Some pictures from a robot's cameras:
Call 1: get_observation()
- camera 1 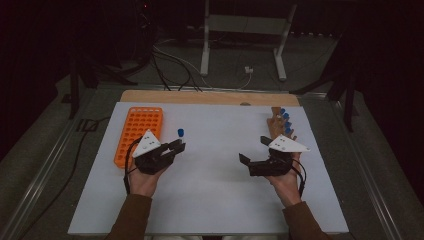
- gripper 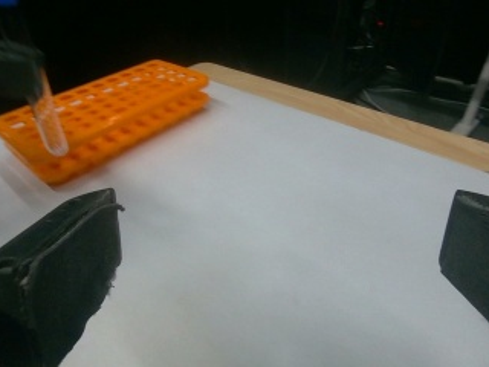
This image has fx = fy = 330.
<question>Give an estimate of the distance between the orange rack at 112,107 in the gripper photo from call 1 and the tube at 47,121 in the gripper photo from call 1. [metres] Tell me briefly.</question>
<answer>They're about 0.194 metres apart.</answer>
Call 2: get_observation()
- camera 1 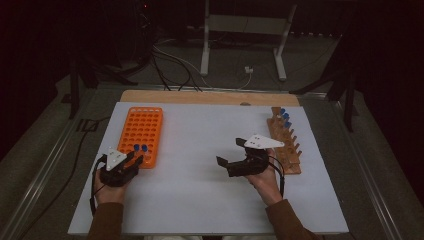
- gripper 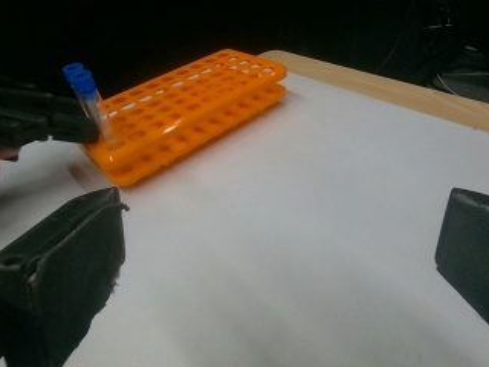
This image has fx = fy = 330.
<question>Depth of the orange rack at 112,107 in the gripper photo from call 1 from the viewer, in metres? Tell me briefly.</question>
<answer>Its depth is about 0.391 metres.</answer>
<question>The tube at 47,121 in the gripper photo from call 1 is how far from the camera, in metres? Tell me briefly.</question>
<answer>Around 0.207 metres.</answer>
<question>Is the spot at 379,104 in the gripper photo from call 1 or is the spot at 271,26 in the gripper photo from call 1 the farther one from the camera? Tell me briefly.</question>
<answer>The spot at 379,104 in the gripper photo from call 1 sits farther back.</answer>
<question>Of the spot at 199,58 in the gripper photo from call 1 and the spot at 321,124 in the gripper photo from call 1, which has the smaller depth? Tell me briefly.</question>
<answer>The spot at 321,124 in the gripper photo from call 1 is closer.</answer>
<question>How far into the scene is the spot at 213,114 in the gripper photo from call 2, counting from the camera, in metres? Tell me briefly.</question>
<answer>The depth is 0.355 metres.</answer>
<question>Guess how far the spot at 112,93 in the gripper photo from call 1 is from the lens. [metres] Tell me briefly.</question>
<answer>That's 0.425 metres.</answer>
